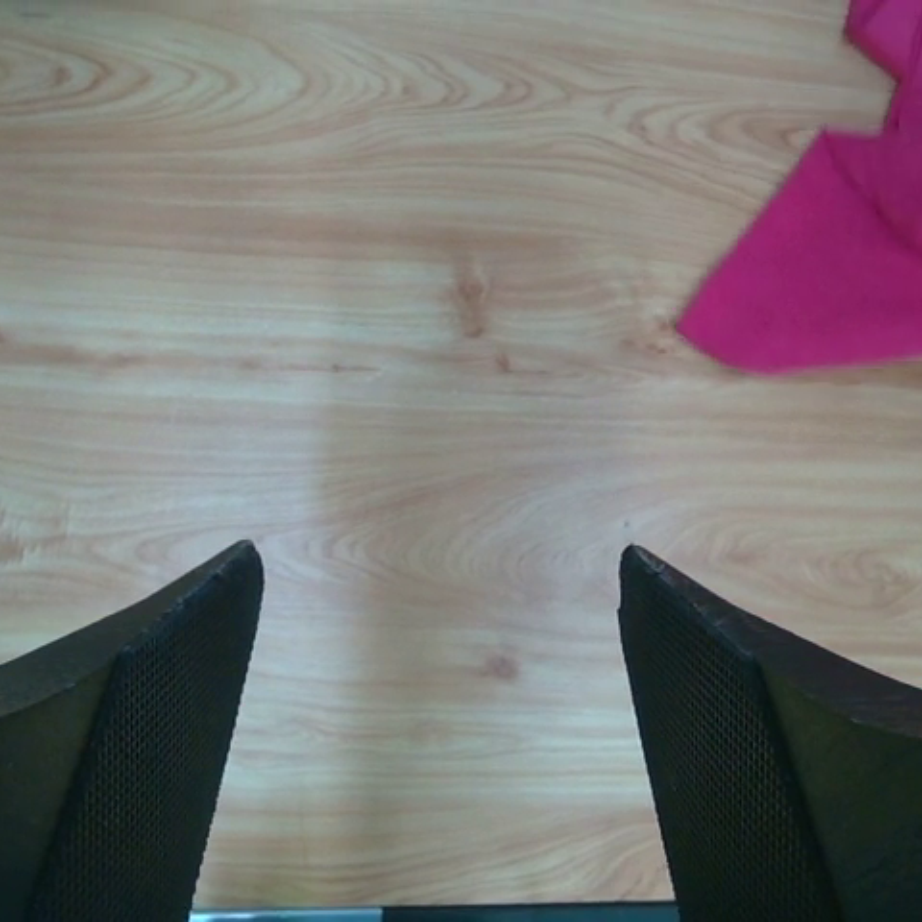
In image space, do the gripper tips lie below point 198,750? no
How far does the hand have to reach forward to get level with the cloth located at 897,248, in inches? 9.1
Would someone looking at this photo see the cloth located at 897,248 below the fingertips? no
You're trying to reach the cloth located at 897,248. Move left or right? right
